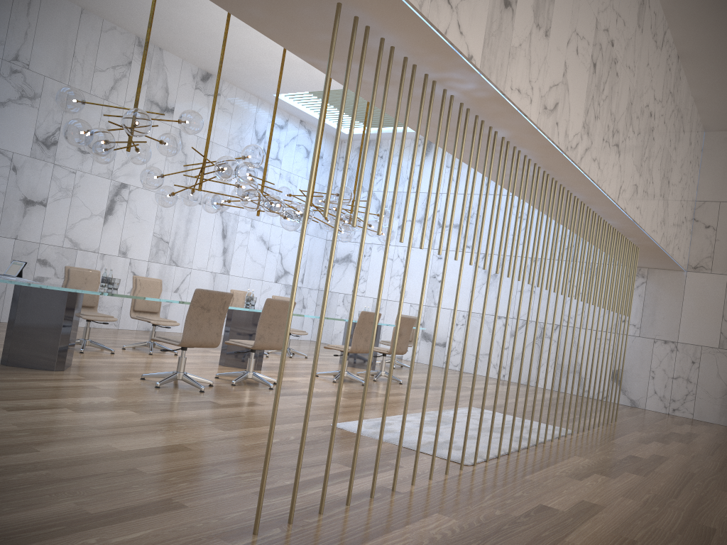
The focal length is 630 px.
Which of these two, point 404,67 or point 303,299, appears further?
point 303,299

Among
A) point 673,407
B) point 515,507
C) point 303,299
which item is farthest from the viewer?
point 303,299

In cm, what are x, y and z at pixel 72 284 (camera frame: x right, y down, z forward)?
(-296, 12, 640)

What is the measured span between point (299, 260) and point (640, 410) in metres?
9.69

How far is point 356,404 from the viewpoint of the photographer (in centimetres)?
678

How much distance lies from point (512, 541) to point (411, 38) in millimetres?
2660

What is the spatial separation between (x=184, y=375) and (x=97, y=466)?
290cm

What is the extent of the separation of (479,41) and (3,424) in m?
3.69

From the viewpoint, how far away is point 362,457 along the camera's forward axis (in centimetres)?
451

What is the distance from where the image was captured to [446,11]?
126 inches

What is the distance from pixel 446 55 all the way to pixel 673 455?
5.26 metres

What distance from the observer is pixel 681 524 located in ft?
13.3

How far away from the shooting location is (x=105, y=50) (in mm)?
10254

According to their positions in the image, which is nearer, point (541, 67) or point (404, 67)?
point (404, 67)

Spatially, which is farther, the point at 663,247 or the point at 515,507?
the point at 663,247

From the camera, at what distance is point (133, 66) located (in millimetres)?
10705

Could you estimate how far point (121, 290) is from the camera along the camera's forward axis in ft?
22.1

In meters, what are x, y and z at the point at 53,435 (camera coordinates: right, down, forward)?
(-1.91, 1.00, 3.87)

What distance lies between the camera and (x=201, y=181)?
769 cm

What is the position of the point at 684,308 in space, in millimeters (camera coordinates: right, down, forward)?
(5565, 622, 10930)

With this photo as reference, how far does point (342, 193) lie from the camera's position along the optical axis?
3.08 meters

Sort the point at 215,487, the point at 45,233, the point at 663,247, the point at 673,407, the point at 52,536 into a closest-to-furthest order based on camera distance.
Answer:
the point at 52,536, the point at 215,487, the point at 663,247, the point at 45,233, the point at 673,407

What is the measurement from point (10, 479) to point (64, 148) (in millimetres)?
8012
